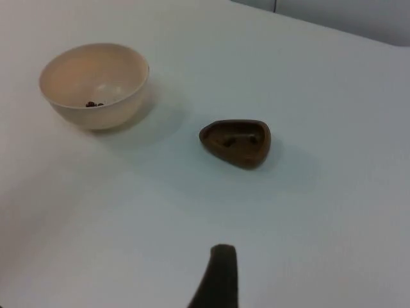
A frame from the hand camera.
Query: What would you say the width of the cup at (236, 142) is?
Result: 9.0 centimetres.
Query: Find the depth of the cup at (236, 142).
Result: 53.4 centimetres.
